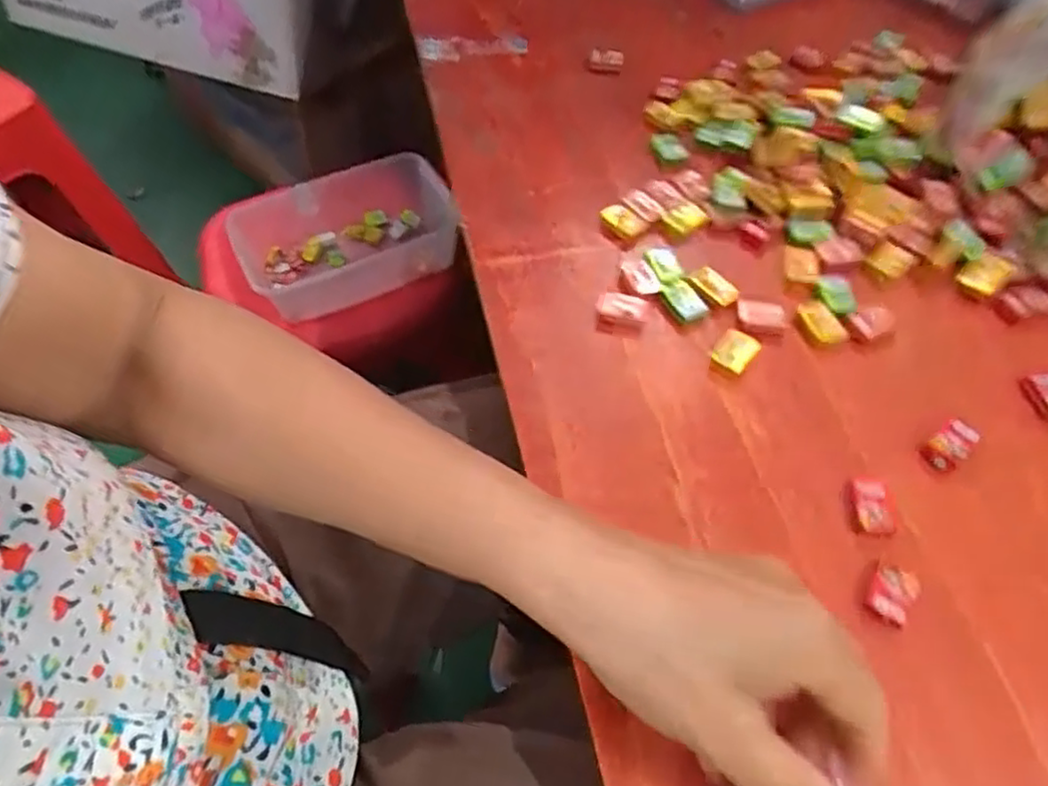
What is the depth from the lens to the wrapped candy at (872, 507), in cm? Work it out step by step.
Edges: (865, 479), (877, 536)
Actual size parallel to the image plane ≈ 2.7 cm
Apparent size = √((877 − 865)² + (536 − 479)²) = 58 px
Focal length ≈ 690 px
Depth = focal length × actual size ÷ apparent size = 690 × 2.7 ÷ 58 = 32.1 cm
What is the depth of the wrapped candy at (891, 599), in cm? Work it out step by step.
Edges: (906, 570), (884, 621)
Actual size parallel to the image plane ≈ 2.4 cm
Apparent size = √((906 − 884)² + (621 − 570)²) = 56 px
Depth = focal length × actual size ÷ apparent size = 690 × 2.4 ÷ 56 = 29.6 cm
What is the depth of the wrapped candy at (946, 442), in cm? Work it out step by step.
Edges: (929, 465), (972, 426)
Actual size parallel to the image plane ≈ 2.8 cm
Apparent size = √((972 − 929)² + (465 − 426)²) = 58 px
Depth = focal length × actual size ÷ apparent size = 690 × 2.8 ÷ 58 = 33.3 cm
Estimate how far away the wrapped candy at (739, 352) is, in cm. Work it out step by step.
Edges: (747, 334), (724, 370)
Actual size parallel to the image plane ≈ 2.3 cm
Apparent size = √((747 − 724)² + (370 − 334)²) = 43 px
Depth = focal length × actual size ÷ apparent size = 690 × 2.3 ÷ 43 = 36.9 cm
